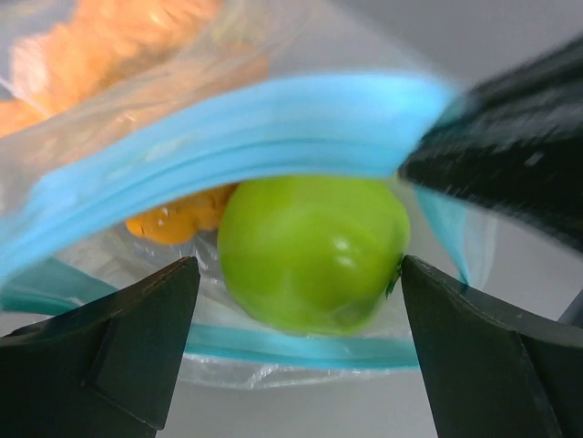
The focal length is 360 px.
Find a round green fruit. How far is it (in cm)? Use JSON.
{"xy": [312, 246], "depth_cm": 12.0}
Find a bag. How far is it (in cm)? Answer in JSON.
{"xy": [331, 68], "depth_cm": 20.4}
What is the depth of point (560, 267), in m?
0.22
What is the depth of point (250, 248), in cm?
12.7
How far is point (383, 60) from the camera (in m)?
0.21
